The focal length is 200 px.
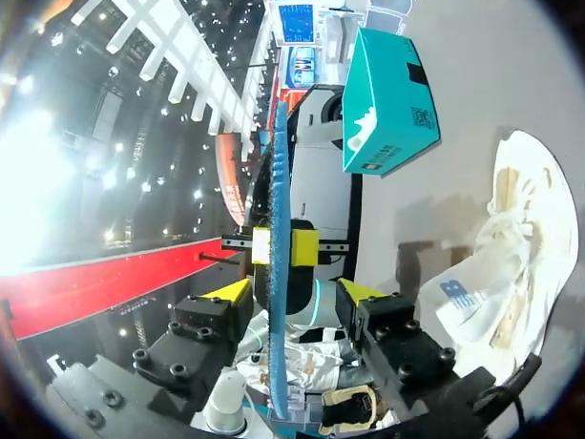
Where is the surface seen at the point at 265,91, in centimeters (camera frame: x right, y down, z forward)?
(-97.7, -458.8, 617.9)

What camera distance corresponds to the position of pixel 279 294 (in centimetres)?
8.0

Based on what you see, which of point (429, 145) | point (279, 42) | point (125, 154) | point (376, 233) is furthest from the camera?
point (279, 42)

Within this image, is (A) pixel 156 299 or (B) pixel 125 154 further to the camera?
(A) pixel 156 299

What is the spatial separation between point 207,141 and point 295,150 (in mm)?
4407

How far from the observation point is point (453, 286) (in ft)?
0.303

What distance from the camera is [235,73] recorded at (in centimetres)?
572.3

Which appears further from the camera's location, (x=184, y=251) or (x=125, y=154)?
(x=184, y=251)

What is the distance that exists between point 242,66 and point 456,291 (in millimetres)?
8349

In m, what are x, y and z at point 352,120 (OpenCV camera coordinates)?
(0.215, -0.350, 0.638)

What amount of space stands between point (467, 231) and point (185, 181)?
611.5cm

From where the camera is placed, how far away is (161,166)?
4445 millimetres

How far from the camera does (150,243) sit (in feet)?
14.307

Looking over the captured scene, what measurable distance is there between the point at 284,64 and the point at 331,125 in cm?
743.6

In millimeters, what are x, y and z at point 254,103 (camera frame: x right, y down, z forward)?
(-1376, -4105, 6273)

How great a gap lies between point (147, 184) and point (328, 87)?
15.327 feet

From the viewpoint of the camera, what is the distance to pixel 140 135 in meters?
3.615

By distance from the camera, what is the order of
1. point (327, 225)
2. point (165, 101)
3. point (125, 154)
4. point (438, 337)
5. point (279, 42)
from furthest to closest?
point (279, 42), point (165, 101), point (125, 154), point (327, 225), point (438, 337)

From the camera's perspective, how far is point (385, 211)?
1.980 ft

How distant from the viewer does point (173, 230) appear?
501.5 centimetres

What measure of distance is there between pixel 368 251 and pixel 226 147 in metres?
6.278

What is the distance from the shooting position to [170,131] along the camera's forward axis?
14.542 ft

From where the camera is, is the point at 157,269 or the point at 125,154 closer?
the point at 125,154
